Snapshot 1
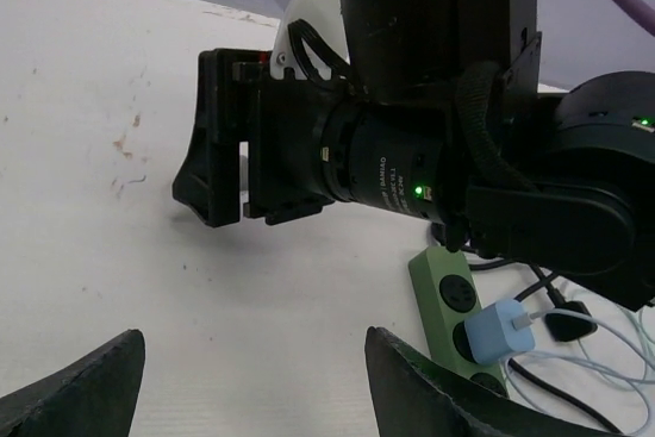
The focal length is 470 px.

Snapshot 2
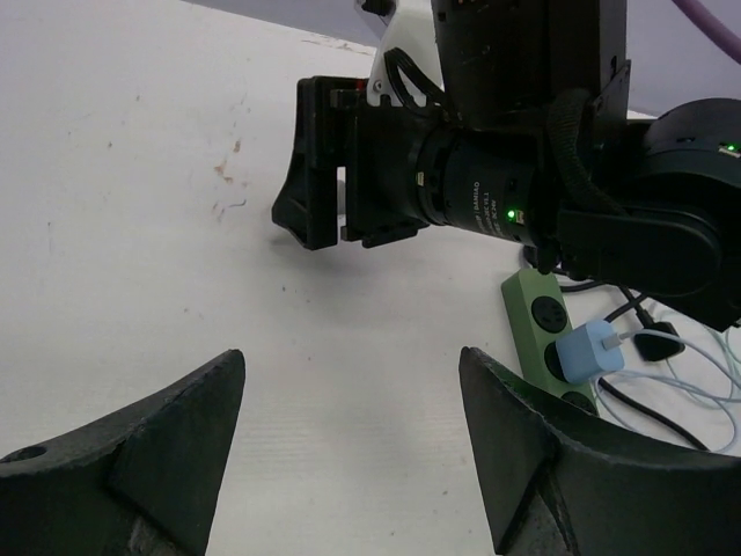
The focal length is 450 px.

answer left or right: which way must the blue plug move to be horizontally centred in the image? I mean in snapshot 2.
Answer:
left
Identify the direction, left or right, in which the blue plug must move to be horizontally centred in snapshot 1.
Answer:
left
